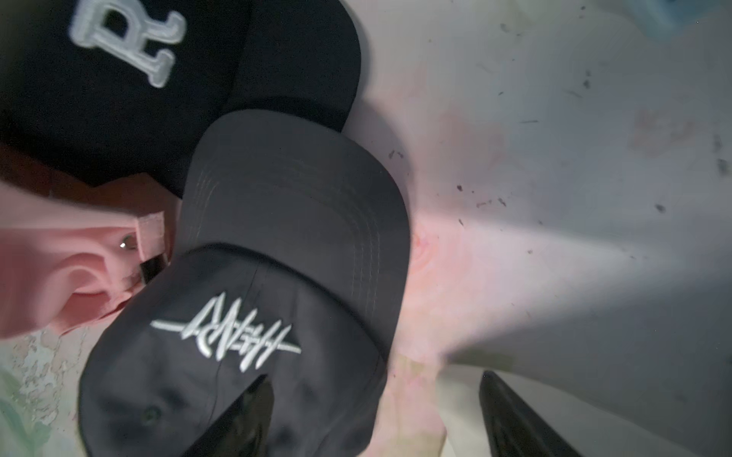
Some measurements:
distance from camera to the cap near (x=273, y=299): 14.5 cm
the cap near (x=273, y=299) horizontal side vs hand: left
